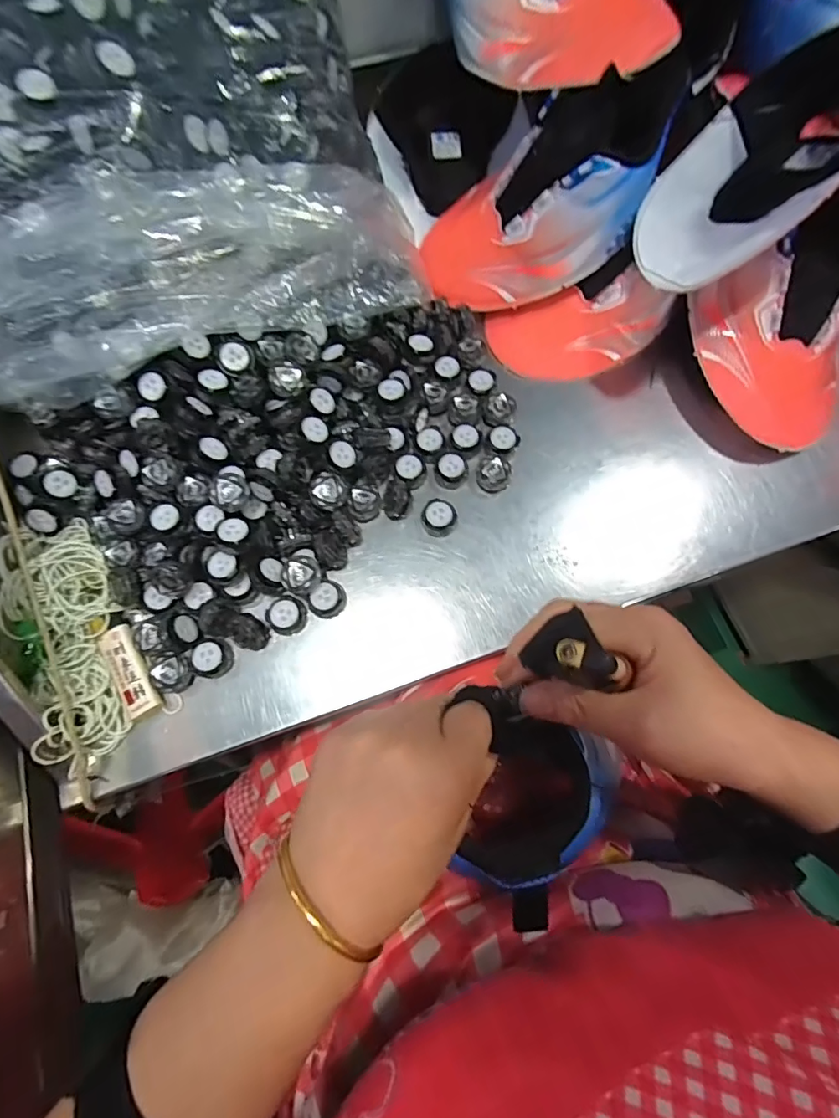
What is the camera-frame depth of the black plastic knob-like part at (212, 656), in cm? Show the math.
Edge pixels: (189, 657), (234, 657)
Actual span parallel to the image plane ≈ 3.2 cm
Apparent span = 234 - 189 = 45 px
Focal length ≈ 490 px
Depth = focal length * actual span / apparent span = 490 * 3.2 / 45 = 34.8 cm
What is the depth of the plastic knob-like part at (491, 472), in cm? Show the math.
Edge pixels: (493, 455), (493, 494)
Actual span parallel to the image plane ≈ 3.1 cm
Apparent span = 494 - 455 = 39 px
Depth = focal length * actual span / apparent span = 490 * 3.1 / 39 = 38.9 cm
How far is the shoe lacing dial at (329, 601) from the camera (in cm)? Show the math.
Edge pixels: (306, 599), (347, 600)
Actual span parallel to the image plane ≈ 3.0 cm
Apparent span = sqrt((347 - 306)^2 + (600 - 599)^2) = 41 px
Depth = focal length * actual span / apparent span = 490 * 3.0 / 41 = 35.9 cm
